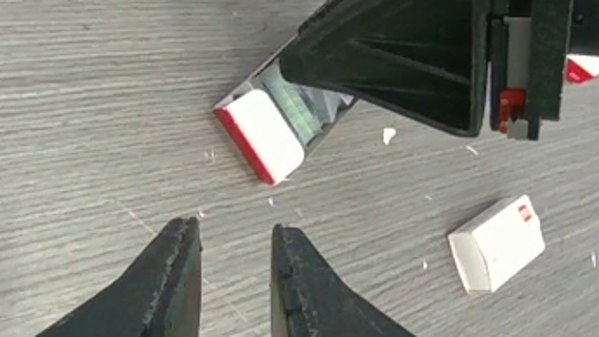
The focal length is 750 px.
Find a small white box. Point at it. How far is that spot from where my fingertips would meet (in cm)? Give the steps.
Where the fingertips would meet: pixel (231, 237), depth ≈ 14.9 cm
Small white box: pixel (497, 242), depth ≈ 36.1 cm
Forward = object depth − fingertip depth = 36.1 − 14.9 = 21.2 cm
Right of the fingertips ≈ 12.5 cm
Down from the fingertips ≈ 2.8 cm
Straight-line distance = √(forward² + right² + down²) = √(21.2² + 12.5² + 2.8²) = 24.8 cm
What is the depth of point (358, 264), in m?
0.323
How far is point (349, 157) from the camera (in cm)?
33.3
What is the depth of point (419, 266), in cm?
34.8
